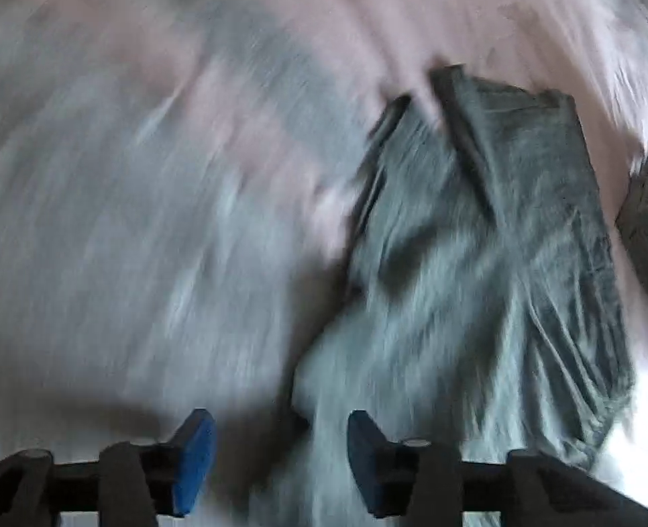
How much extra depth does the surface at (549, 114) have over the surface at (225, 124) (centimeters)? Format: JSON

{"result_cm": 25.5}

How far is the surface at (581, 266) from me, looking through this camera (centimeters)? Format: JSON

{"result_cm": 44.2}

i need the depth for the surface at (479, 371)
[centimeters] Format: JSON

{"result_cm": 29.5}

